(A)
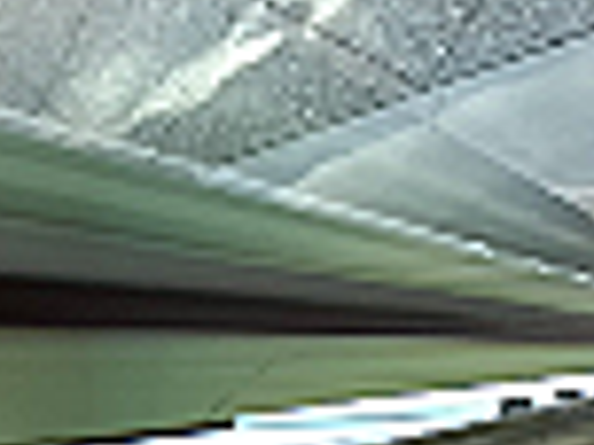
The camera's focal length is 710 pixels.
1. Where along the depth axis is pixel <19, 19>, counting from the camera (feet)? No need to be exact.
6 feet.
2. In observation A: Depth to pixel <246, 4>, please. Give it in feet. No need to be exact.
The depth is 4 feet.
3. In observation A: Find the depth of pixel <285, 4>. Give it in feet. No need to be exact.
Somewhere near 4 feet.
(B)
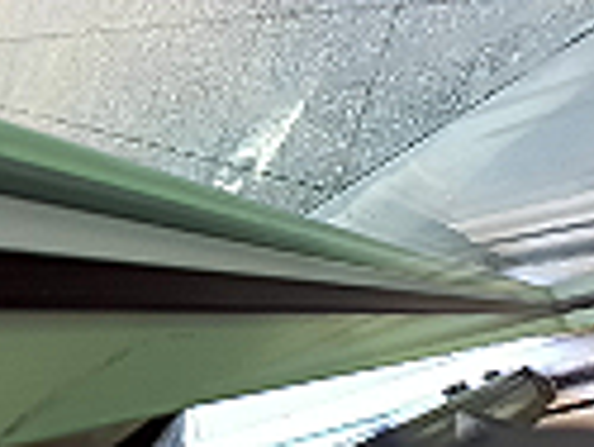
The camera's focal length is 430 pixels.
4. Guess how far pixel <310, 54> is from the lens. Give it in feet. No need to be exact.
Roughly 4 feet from the viewpoint.
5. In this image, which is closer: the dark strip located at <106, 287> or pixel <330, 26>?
The dark strip located at <106, 287>, by the look of it.
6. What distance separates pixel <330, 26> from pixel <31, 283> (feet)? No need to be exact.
That's roughly 4 feet.
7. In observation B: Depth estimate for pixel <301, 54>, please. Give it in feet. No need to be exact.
I'd estimate 4 feet.
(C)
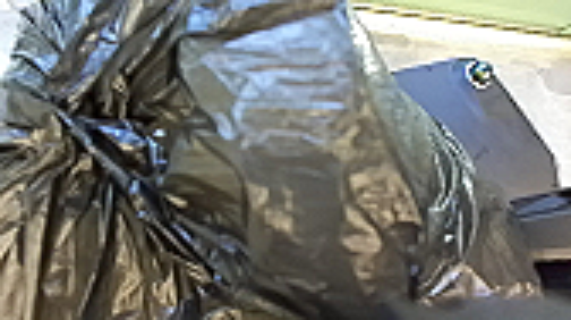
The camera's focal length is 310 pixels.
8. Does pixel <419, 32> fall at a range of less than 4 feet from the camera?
yes
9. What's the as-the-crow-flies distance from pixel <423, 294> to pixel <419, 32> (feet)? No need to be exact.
I get 3 feet.
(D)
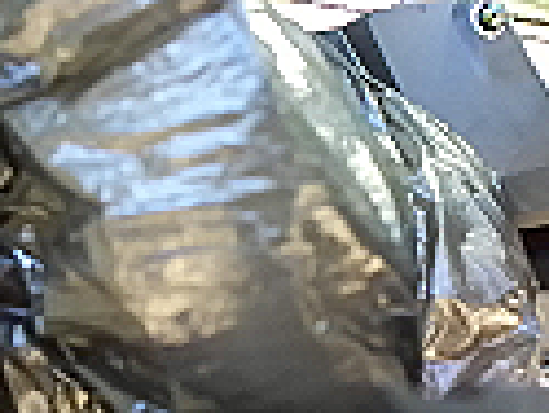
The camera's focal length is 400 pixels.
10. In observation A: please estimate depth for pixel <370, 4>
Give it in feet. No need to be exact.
About 4 feet.
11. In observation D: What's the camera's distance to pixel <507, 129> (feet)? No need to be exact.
Roughly 2 feet from the viewpoint.
